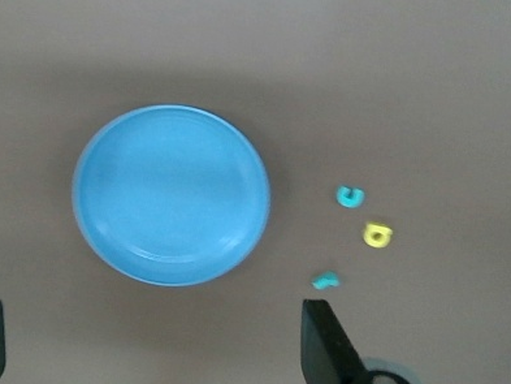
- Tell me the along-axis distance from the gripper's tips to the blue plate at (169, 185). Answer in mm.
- 367mm
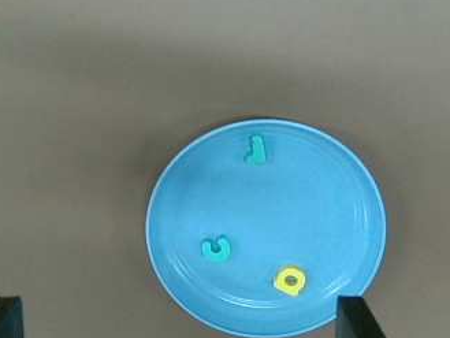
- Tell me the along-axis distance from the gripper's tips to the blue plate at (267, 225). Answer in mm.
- 290mm
